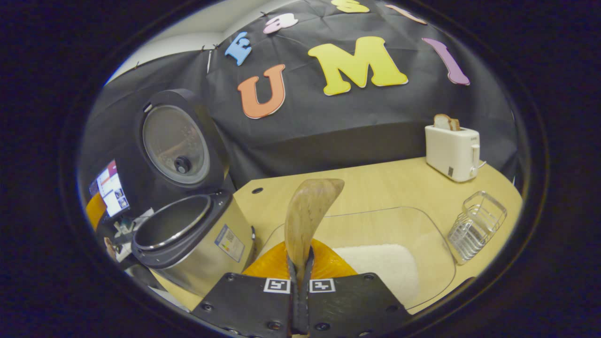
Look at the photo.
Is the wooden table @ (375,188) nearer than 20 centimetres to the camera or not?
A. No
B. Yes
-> A. No
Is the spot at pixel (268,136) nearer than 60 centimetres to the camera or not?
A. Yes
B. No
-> B. No
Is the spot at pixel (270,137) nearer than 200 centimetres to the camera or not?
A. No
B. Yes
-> B. Yes
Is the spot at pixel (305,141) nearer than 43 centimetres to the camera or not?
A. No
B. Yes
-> A. No
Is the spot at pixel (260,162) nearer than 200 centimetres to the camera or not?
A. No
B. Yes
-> B. Yes
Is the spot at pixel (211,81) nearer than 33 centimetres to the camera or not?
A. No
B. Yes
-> A. No
